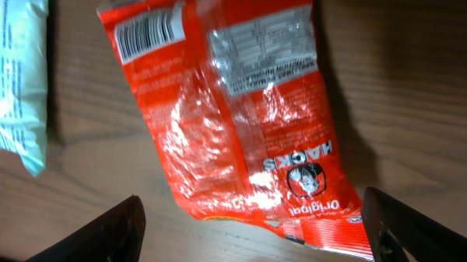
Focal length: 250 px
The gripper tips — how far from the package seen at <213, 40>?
Around 7.1 centimetres
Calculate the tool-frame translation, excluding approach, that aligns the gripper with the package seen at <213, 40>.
1.4 centimetres to the left and 5.8 centimetres up
